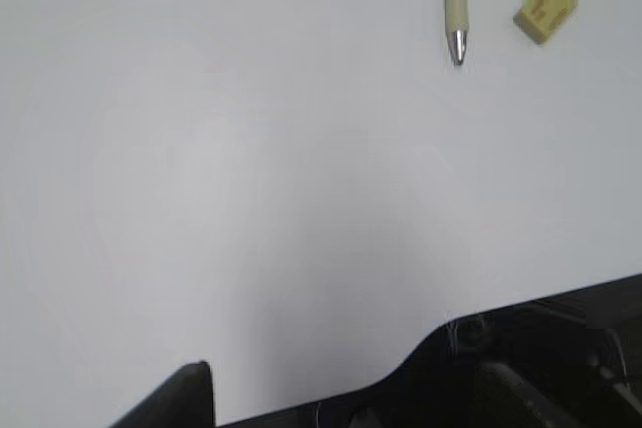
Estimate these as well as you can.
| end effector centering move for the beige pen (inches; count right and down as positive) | (2, -3) |
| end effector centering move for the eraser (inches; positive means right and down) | (4, -3) |
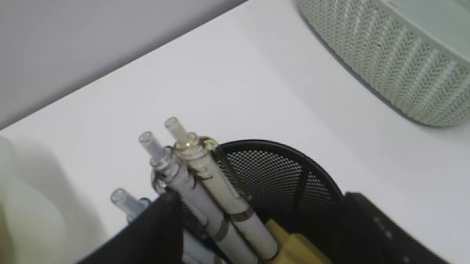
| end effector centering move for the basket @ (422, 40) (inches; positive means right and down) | (4, -1) |
